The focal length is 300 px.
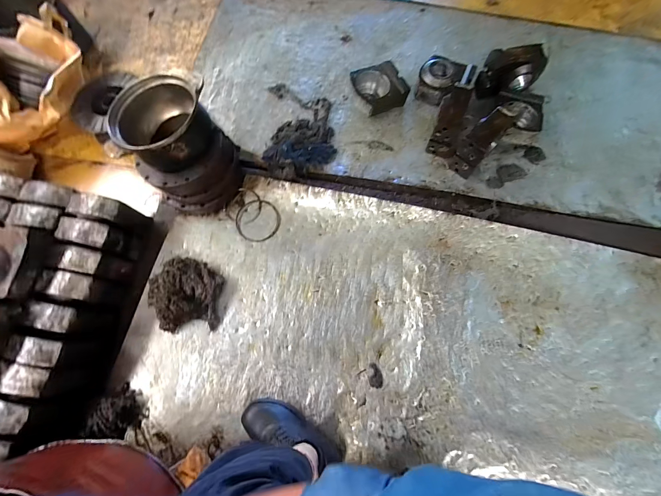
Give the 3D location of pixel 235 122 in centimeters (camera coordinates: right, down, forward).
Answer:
(-32.0, -42.5, 101.5)

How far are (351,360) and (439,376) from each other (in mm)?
221

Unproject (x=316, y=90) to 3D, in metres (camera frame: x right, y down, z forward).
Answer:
(-0.052, -0.567, 1.082)

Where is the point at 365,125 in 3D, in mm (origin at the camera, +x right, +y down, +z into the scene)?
(116, -407, 995)

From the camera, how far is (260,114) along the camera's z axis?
1027 mm

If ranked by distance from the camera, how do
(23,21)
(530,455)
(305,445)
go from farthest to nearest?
(23,21)
(530,455)
(305,445)

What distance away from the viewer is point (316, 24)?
1196 millimetres

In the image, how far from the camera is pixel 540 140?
92.6cm

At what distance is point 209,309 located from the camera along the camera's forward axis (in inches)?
31.98

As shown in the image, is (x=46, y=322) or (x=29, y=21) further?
(x=29, y=21)

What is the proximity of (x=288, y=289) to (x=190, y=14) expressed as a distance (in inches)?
48.28

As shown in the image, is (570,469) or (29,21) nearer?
(570,469)

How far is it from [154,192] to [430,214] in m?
0.869

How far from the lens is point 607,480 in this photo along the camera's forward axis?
692 mm

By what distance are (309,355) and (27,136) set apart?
116.8cm

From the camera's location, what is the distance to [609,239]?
31.62 inches

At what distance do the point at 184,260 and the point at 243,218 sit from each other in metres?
0.201

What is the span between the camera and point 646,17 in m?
1.097

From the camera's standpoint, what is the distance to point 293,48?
1161 mm

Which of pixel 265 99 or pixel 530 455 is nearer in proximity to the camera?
pixel 530 455

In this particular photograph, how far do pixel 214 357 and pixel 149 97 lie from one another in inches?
27.38

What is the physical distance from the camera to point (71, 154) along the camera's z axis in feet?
3.360

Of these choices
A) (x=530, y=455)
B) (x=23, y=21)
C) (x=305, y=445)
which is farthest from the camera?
(x=23, y=21)
